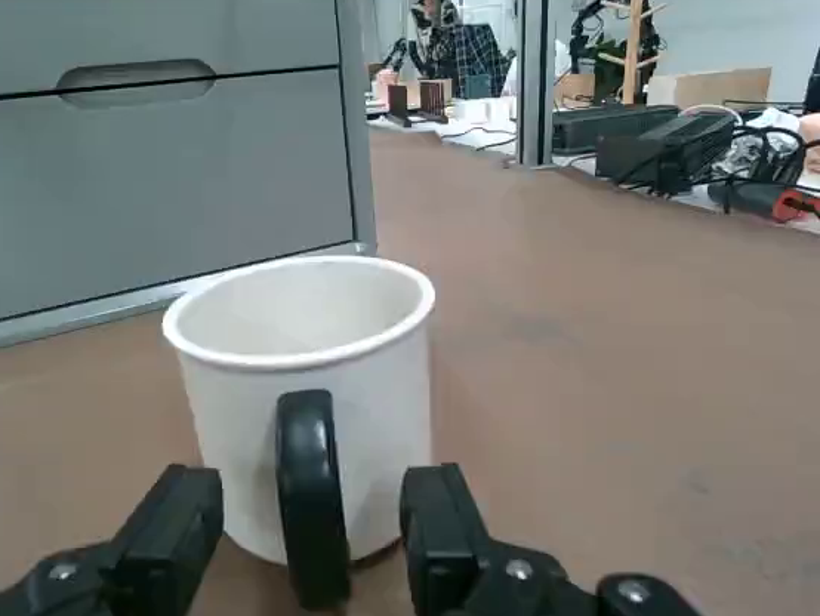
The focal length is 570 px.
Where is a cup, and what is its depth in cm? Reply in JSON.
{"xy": [324, 461], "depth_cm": 14.3}
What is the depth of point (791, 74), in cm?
347.4
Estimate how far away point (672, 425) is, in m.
0.255
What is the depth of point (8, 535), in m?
0.227
